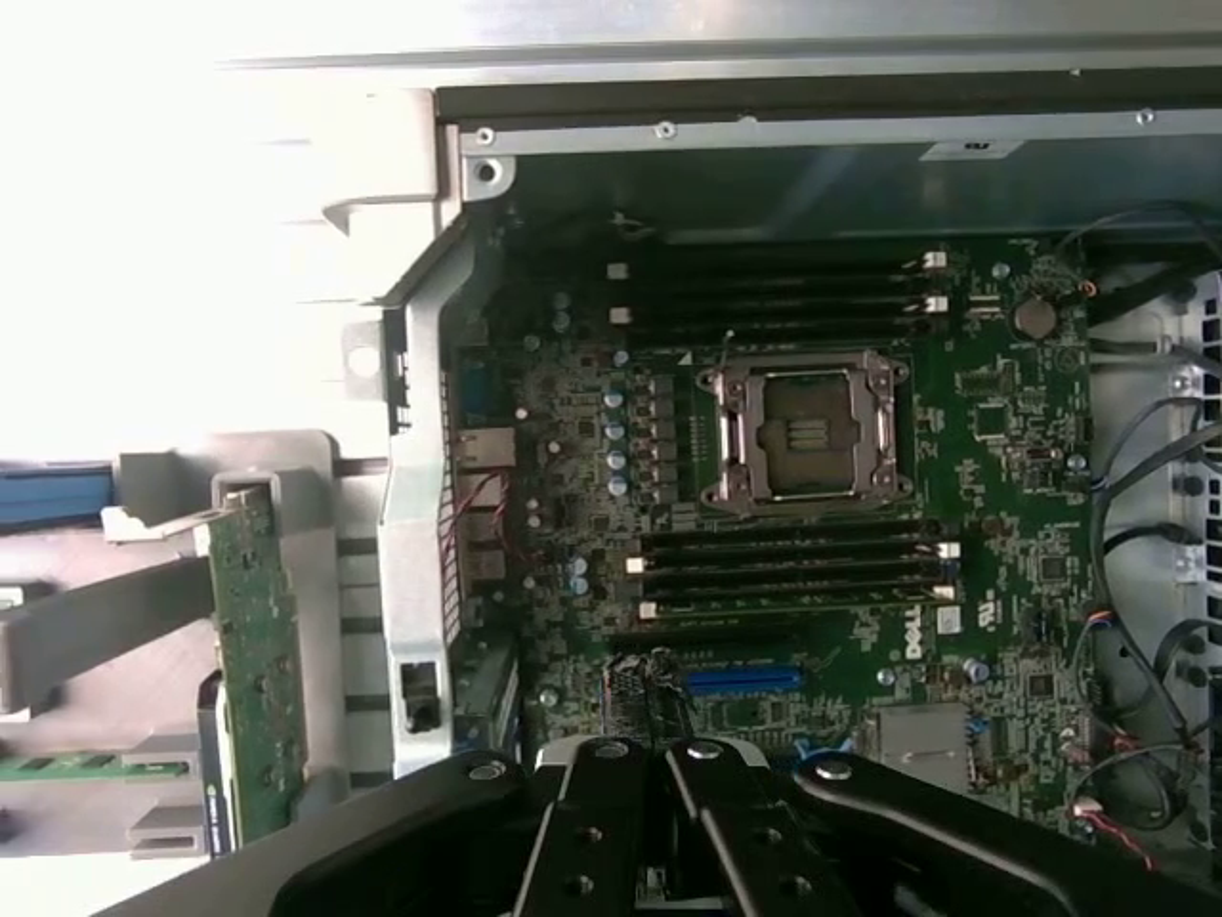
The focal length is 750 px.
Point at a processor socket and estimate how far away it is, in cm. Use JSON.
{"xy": [804, 419], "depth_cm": 35.9}
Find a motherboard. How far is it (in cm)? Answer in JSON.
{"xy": [783, 482], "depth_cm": 35.9}
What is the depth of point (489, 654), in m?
0.32
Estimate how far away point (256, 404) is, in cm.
37.2
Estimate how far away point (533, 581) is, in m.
0.35
